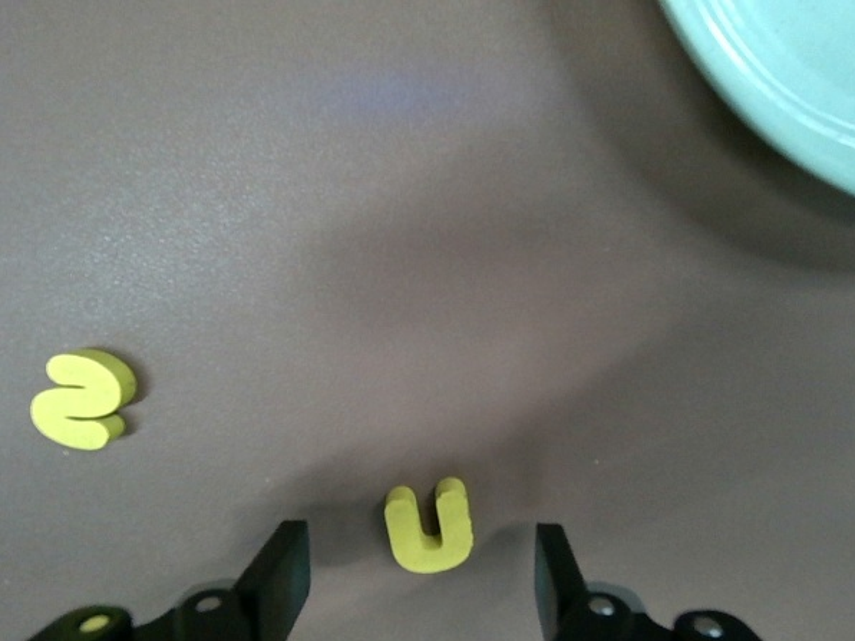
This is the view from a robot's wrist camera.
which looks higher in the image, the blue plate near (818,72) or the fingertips the blue plate near (818,72)
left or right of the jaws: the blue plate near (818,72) right
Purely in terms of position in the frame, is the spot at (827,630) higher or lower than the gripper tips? lower
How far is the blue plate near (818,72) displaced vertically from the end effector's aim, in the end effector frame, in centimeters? 13.0 up
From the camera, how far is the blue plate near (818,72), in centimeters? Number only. 13.5
